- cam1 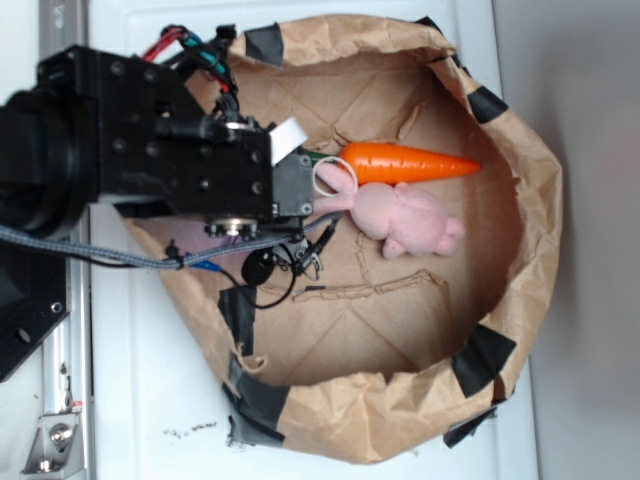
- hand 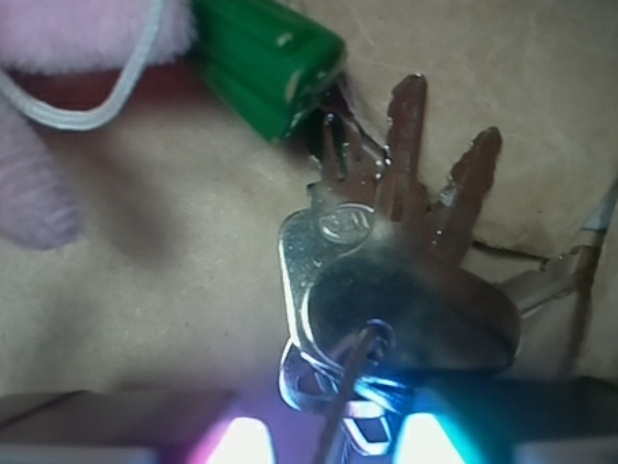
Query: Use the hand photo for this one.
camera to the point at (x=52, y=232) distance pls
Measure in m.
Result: 0.049
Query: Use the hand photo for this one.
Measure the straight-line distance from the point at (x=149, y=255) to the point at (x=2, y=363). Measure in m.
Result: 0.029
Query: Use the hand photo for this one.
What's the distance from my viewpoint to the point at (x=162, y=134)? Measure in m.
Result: 0.075
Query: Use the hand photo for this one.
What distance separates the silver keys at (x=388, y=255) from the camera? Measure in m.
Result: 0.068
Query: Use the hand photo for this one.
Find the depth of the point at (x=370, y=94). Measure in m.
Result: 0.077
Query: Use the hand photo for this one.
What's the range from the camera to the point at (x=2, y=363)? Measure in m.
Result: 0.069
